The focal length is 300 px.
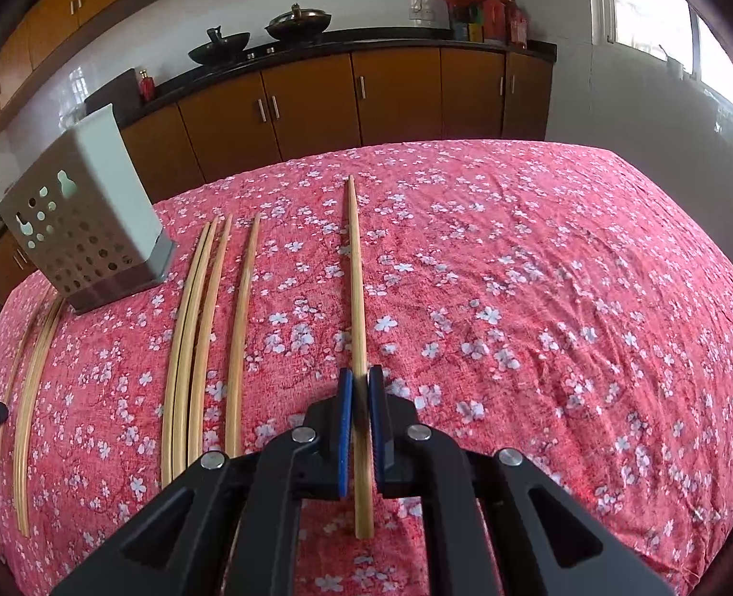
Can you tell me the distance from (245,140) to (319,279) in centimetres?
120.1

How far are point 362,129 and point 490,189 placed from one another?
45.25 inches

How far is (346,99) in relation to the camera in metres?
1.042

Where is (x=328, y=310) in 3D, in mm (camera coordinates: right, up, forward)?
(-20, -6, 154)

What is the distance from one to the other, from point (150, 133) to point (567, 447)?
1.471 m

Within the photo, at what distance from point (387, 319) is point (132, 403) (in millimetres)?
153

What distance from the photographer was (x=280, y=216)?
0.220m

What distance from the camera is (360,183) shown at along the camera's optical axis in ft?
0.806

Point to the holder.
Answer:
(81,215)

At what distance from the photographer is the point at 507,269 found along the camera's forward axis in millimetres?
163

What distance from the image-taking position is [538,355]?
123 millimetres

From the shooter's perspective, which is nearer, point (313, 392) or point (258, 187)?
point (313, 392)

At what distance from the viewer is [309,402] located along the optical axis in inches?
4.78

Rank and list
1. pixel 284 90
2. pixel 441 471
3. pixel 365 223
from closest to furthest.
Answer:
pixel 441 471 < pixel 365 223 < pixel 284 90

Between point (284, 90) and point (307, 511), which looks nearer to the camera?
point (307, 511)

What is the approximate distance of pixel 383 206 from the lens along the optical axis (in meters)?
0.217

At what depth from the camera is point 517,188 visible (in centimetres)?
23.2

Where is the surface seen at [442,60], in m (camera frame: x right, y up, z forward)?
(0.342, 1.055, 0.966)
